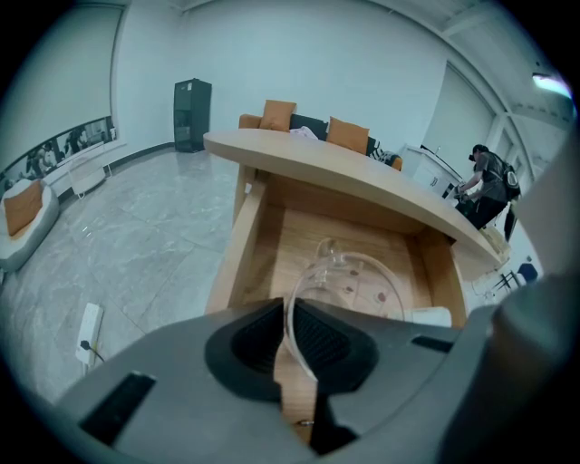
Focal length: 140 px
Is it the case that point (245, 296) lies farther from the camera than point (190, 274)? Answer: No
What is the distance between the camera and point (262, 167)? Use cm. Answer: 11.6 centimeters
farther from camera: point (383, 148) or point (263, 131)? Answer: Point (383, 148)
